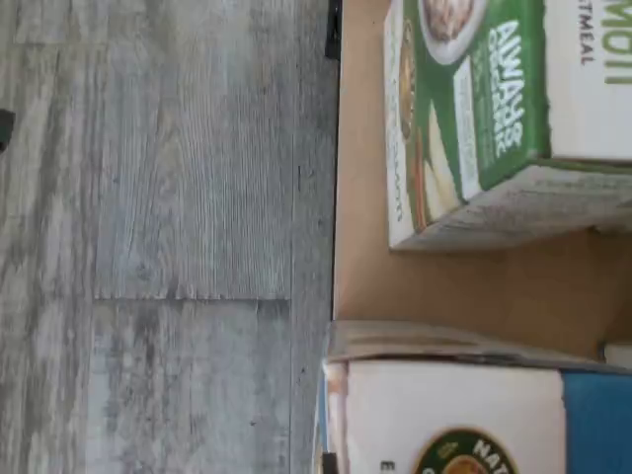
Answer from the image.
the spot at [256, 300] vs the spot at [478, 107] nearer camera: the spot at [478, 107]
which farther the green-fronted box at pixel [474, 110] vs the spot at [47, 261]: the spot at [47, 261]
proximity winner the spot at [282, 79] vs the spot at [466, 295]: the spot at [466, 295]
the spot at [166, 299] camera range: 15.8 inches
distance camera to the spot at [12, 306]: 15.8 inches
